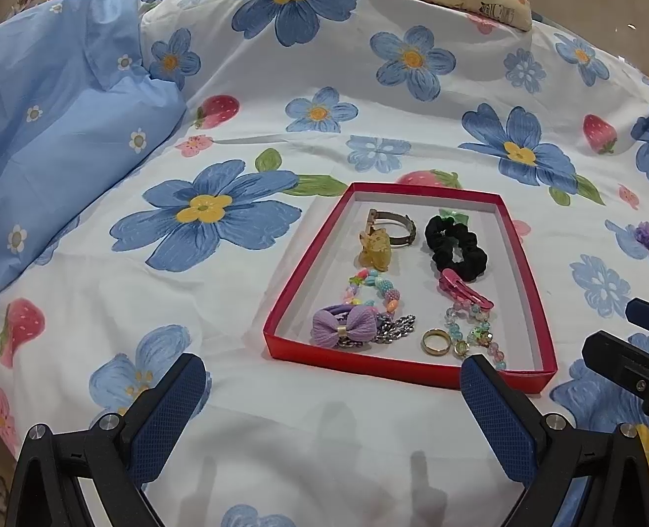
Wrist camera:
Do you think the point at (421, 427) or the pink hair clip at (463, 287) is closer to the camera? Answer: point at (421, 427)
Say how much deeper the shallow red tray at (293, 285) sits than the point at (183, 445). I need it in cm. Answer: 12
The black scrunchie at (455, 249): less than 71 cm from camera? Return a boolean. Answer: true
